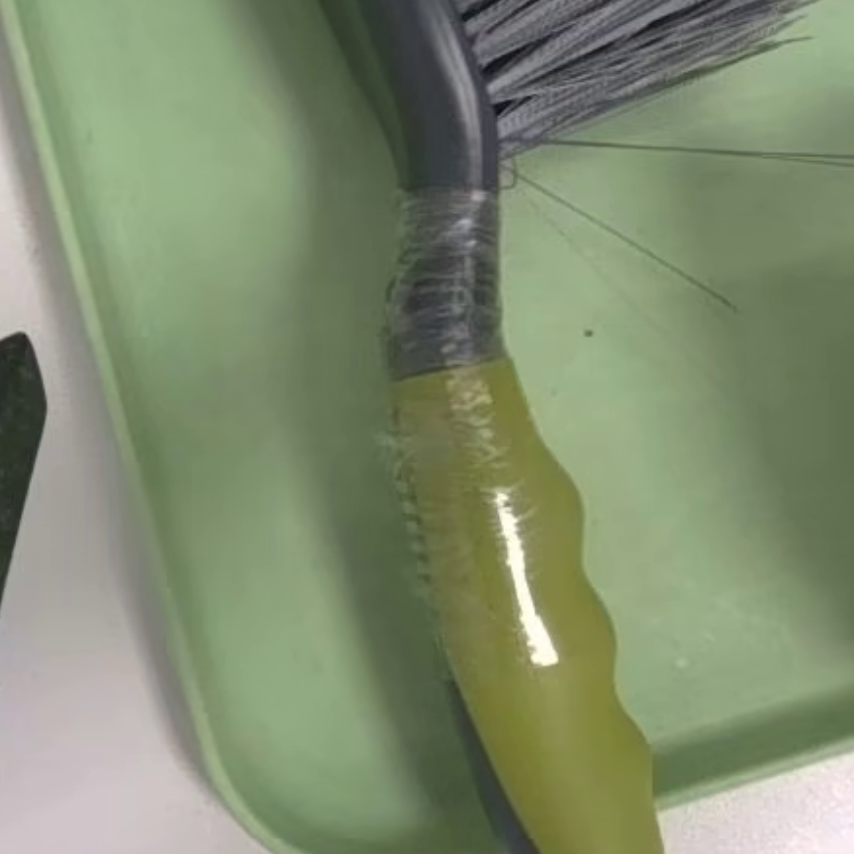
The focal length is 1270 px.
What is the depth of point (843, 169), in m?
0.24
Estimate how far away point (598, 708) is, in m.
0.20
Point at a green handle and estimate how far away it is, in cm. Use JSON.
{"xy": [561, 751], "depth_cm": 19.6}
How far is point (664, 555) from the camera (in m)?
0.24
